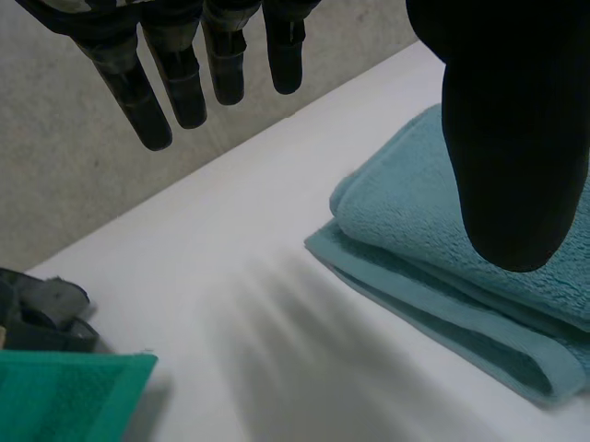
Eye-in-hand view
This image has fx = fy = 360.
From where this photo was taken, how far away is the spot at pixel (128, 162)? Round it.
around 0.66m

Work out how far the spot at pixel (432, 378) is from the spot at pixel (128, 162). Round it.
around 0.64m

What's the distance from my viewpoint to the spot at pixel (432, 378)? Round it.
around 0.19m

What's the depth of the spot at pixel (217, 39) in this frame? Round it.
around 0.14m

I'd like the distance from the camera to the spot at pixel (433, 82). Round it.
around 0.56m

